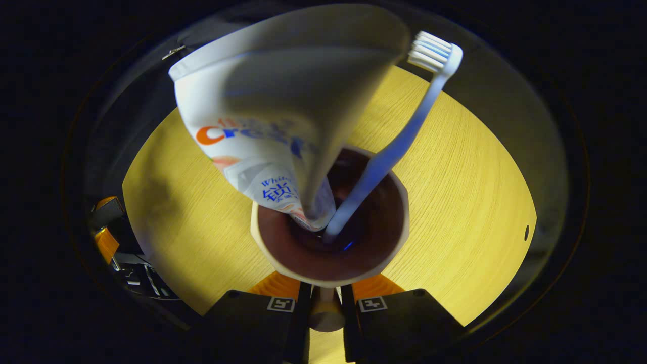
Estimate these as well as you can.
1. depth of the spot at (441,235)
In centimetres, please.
16.5 cm
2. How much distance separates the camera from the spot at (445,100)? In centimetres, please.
22.5 cm
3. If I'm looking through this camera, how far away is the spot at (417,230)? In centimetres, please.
16.9 cm
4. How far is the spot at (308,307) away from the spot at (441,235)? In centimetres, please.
19.3 cm
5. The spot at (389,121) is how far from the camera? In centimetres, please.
20.9 cm
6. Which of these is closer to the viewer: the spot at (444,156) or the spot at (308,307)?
the spot at (308,307)
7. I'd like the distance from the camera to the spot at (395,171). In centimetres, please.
19.0 cm
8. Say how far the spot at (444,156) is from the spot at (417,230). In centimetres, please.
13.4 cm
